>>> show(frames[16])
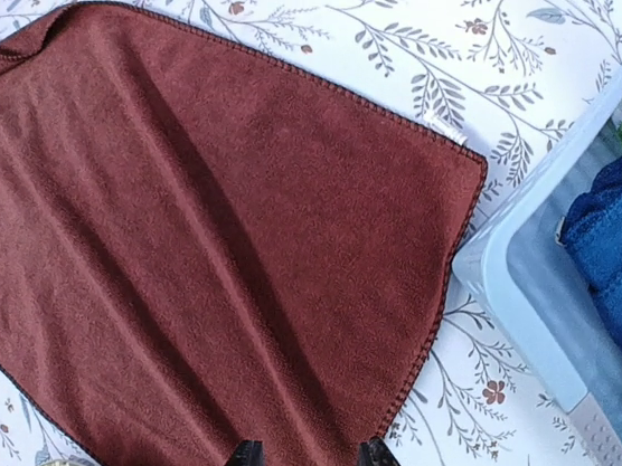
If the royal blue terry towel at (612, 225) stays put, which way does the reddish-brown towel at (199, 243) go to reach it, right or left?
Right
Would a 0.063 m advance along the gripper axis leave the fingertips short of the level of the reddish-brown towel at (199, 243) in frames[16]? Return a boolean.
True
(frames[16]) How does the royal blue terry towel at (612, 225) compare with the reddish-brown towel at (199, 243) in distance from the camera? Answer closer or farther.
Closer
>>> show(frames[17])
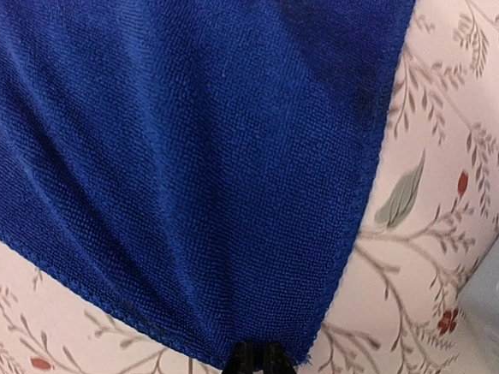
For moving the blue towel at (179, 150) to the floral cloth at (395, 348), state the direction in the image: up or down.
Down
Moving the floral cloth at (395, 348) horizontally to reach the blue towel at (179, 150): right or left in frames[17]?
Left
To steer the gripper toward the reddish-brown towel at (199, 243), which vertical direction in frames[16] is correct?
Up
